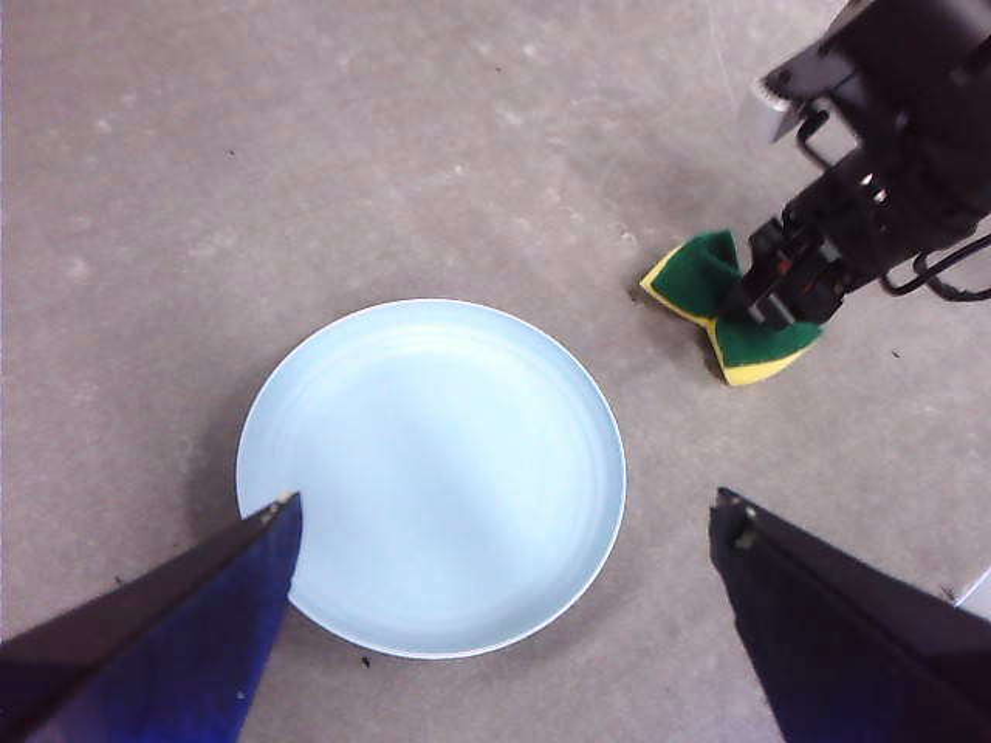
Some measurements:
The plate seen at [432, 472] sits 261 mm from the gripper's fingertips.
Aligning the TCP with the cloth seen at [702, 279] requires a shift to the right.
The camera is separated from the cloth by 457 mm.
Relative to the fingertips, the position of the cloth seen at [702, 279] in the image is higher.
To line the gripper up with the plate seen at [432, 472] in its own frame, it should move 41 mm left and 116 mm down.
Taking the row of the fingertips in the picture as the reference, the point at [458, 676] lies below it.
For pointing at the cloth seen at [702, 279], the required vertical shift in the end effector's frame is down.
